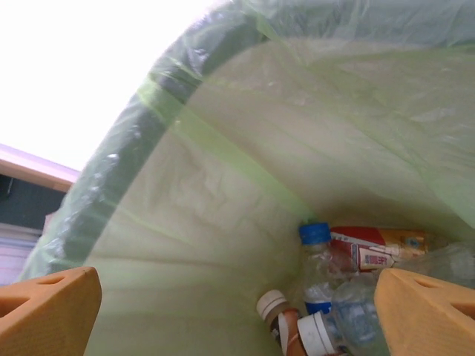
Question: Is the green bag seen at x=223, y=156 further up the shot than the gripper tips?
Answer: yes

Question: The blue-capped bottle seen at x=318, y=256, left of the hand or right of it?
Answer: right

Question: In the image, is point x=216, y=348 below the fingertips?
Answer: yes

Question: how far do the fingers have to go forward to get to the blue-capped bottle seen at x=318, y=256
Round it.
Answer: 6 in

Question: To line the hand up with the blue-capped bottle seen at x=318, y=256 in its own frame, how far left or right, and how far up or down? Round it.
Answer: 3 in right; 5 in down

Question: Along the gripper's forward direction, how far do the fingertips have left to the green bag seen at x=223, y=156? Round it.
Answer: 4 in

